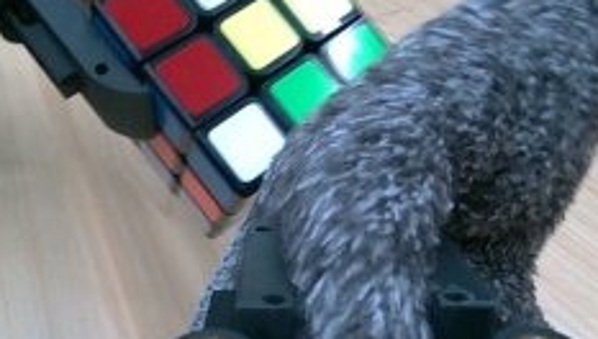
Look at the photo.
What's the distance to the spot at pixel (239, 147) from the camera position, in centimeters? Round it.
About 13 centimeters

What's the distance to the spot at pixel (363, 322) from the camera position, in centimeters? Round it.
About 7 centimeters

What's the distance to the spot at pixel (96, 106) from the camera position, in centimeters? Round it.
About 14 centimeters

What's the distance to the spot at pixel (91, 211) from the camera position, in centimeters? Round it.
About 29 centimeters

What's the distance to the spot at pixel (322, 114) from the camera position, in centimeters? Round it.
About 9 centimeters

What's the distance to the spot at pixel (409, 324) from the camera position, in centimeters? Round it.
About 7 centimeters

